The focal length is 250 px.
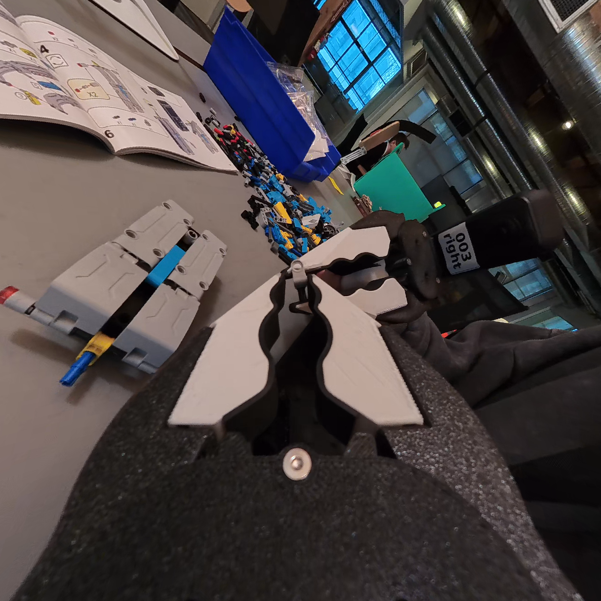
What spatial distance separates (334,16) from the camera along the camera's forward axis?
3.314 m

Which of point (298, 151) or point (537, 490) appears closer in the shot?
point (537, 490)

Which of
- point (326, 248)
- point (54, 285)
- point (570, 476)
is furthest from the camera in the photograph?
point (570, 476)

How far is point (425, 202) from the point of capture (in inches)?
51.07

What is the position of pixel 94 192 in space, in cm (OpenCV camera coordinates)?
(-14.8, -7.8, 18.1)

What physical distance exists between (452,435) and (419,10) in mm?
6861

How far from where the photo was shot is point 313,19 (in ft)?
4.736

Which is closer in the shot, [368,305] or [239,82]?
[368,305]

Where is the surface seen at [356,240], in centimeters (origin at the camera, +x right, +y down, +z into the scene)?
(4.1, -4.3, 18.2)

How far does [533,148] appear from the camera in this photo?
4047 mm

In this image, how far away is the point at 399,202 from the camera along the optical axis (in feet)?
4.387

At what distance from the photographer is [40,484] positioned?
9.8cm

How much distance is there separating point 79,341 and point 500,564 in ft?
0.568

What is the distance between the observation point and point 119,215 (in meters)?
0.188

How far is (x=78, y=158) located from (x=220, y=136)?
0.257m

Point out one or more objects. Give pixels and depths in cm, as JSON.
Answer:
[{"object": "table", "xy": [48, 201], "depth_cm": 15.5}]

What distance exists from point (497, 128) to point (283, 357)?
644.9cm

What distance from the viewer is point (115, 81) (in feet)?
0.800
